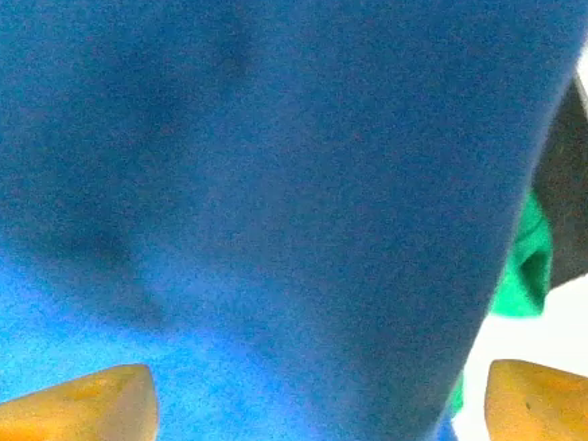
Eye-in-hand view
Of the spot at pixel x=59, y=436 and the spot at pixel x=269, y=210, the one with the larger depth is the spot at pixel x=269, y=210.
From the look of it, the spot at pixel x=489, y=227 is 0.105 metres from the camera.
Straight-line distance, the spot at pixel x=218, y=252 to the spot at pixel x=269, y=210: 0.014 metres.
In camera coordinates, the spot at pixel x=533, y=397 has a depth of 0.076 metres.
The spot at pixel x=447, y=287 is at a depth of 0.106 metres.
From the viewpoint of this photo, the spot at pixel x=448, y=116 is 0.101 metres away.
From where the picture was taken, the spot at pixel x=218, y=252 is about 0.111 metres away.
